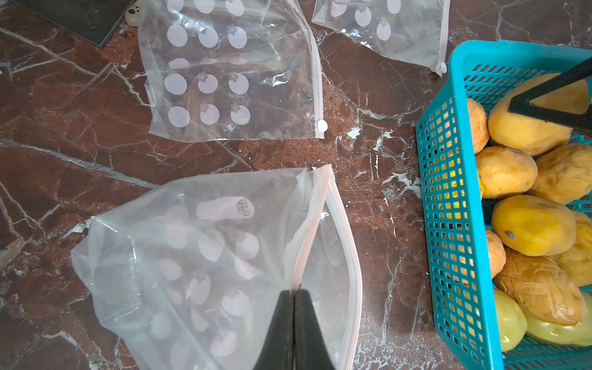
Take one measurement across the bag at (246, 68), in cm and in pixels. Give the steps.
Actual size ≈ 21.8 cm
Endpoints: (146, 71), (320, 66)
Apparent size = √((320 − 146)² + (71 − 66)²) = 174 px
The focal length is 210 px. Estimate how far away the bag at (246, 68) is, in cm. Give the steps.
Depth = focal length × actual size / apparent size = 210 × 21.8 / 174 = 26.3 cm
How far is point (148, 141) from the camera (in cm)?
26.0
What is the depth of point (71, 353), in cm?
21.9
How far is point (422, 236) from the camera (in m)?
0.288
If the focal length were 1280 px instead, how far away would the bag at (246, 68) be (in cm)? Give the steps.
Depth = focal length × actual size / apparent size = 1280 × 21.8 / 174 = 160.4 cm
